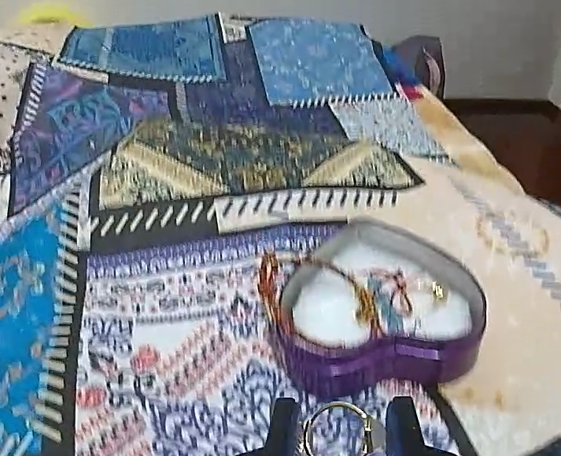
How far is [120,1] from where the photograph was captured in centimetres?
122.7

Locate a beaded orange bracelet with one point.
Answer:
(269, 288)

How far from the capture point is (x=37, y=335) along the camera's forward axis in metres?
0.232

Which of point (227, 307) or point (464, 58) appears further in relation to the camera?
point (464, 58)

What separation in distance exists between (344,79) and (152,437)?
0.610 m

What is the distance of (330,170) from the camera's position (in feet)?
1.169

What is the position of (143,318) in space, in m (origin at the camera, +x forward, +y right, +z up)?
(0.254, -0.075, -0.047)

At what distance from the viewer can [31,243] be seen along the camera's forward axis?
280mm

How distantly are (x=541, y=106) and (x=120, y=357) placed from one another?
7.473ft

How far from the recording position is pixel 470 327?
204 mm

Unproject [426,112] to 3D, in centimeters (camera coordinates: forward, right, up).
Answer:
(67.4, 20.9, 17.4)

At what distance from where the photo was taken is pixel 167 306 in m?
0.262

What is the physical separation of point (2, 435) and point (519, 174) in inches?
70.36

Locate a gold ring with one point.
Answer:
(337,435)

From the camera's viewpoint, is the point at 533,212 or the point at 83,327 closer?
the point at 83,327

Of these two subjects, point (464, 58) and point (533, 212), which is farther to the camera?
point (464, 58)

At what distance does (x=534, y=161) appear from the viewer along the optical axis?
1.725 m

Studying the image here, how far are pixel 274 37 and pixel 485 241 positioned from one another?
561mm

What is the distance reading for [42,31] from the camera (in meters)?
0.645
